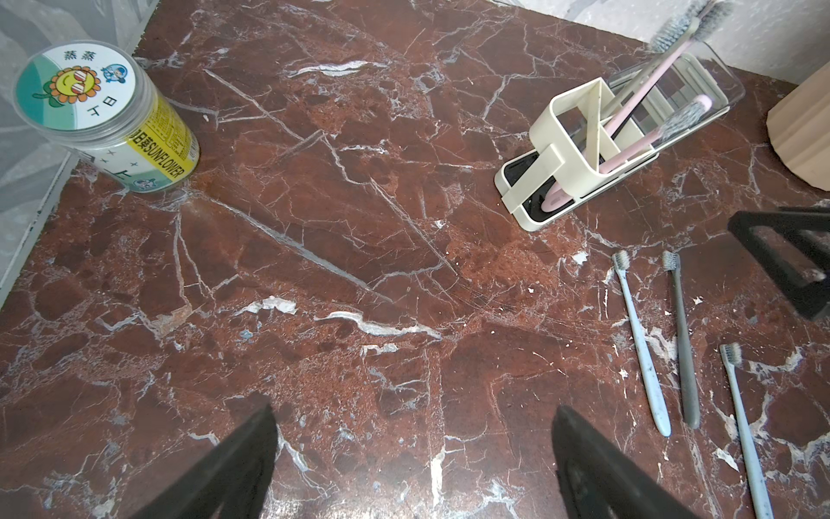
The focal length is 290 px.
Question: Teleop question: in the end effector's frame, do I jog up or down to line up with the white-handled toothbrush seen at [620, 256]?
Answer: down

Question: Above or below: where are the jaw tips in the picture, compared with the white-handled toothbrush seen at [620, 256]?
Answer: below

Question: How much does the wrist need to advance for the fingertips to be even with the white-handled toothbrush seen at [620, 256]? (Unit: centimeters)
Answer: 24.2 cm

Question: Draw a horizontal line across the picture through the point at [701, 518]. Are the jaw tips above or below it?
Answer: above

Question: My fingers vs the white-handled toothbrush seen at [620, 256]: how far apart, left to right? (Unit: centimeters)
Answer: 24.4 cm right

